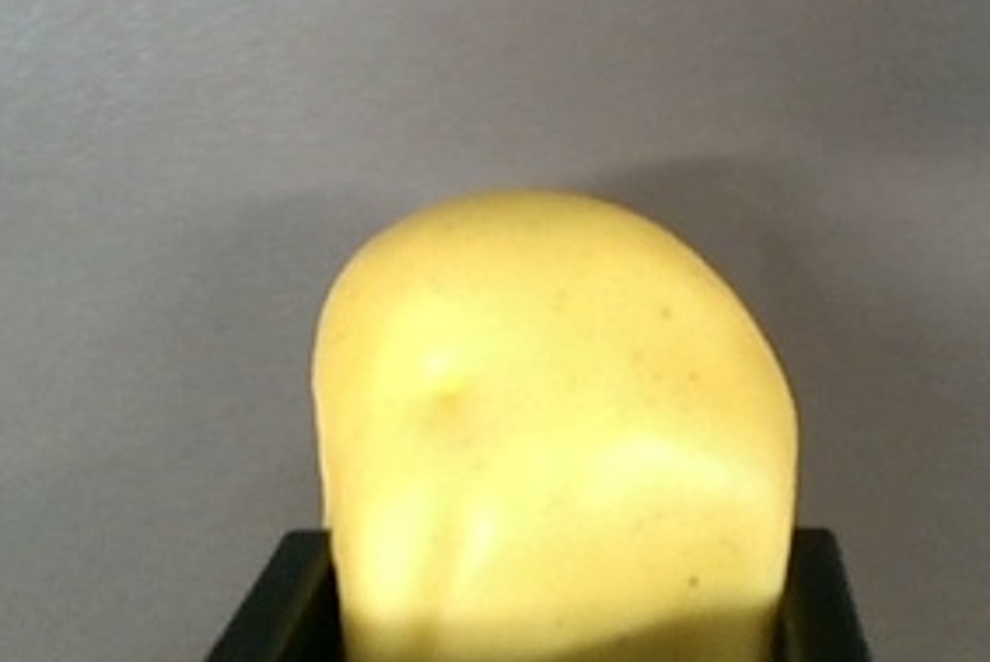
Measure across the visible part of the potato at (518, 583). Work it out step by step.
Real size: about 4.4 cm
Opposite edges: (337, 583), (785, 583)
Apparent size = 785 - 337 = 448 px
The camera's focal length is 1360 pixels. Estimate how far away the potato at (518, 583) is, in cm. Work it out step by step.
Depth = focal length * real size / apparent size = 1360 * 4.4 / 448 = 13.4 cm
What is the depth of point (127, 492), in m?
0.203
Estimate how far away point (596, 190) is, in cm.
20.0
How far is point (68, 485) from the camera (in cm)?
20.2
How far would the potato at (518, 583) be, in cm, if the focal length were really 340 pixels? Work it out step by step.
Depth = focal length * real size / apparent size = 340 * 4.4 / 448 = 3.3 cm
